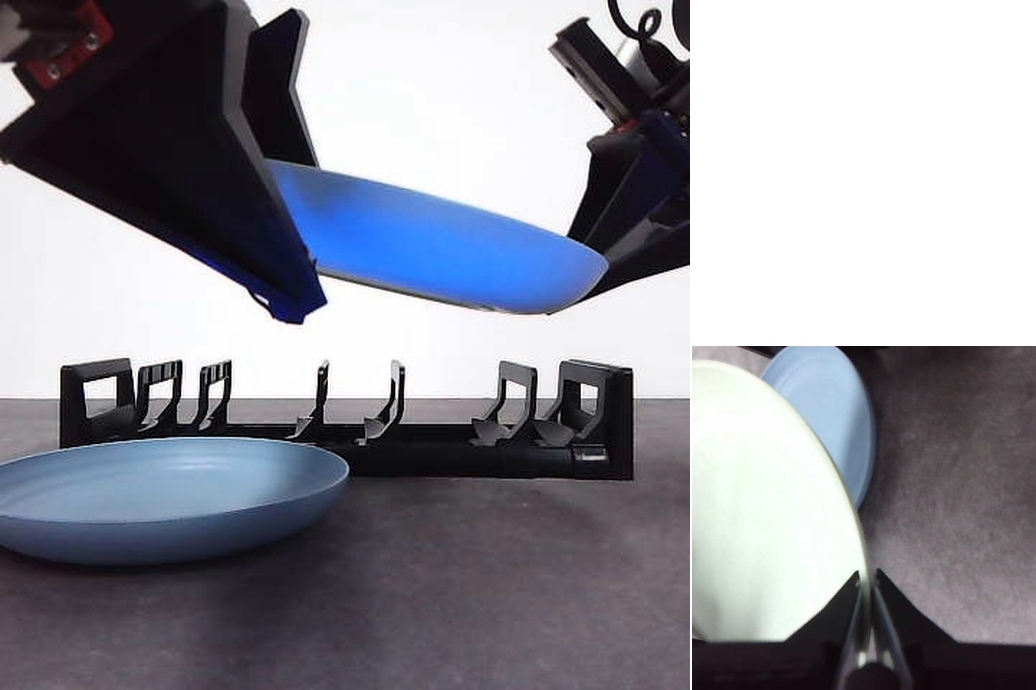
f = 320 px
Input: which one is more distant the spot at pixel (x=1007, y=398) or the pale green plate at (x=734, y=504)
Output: spot at pixel (x=1007, y=398)
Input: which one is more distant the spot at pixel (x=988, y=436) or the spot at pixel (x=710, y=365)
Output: spot at pixel (x=988, y=436)
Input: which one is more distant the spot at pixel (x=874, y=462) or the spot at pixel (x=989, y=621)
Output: spot at pixel (x=874, y=462)
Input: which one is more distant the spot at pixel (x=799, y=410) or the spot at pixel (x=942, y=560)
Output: spot at pixel (x=799, y=410)
